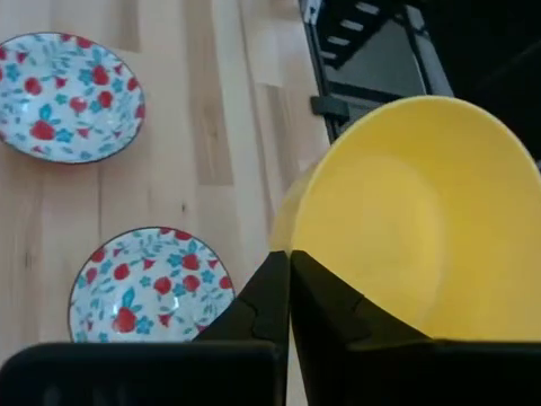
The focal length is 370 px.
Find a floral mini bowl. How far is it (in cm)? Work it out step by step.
Location: (58, 90)
Edges: (59, 33), (59, 161)
Apparent size = 161 - 33 = 128 px
True size ≈ 10.7 cm
Distance from the camera = focal length × true size / apparent size = 370 × 10.7 / 128 = 30.9 cm
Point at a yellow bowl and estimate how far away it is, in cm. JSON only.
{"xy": [416, 212], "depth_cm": 16.7}
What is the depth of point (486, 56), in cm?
208.3
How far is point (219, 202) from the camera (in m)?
0.378
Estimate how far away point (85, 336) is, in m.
0.253
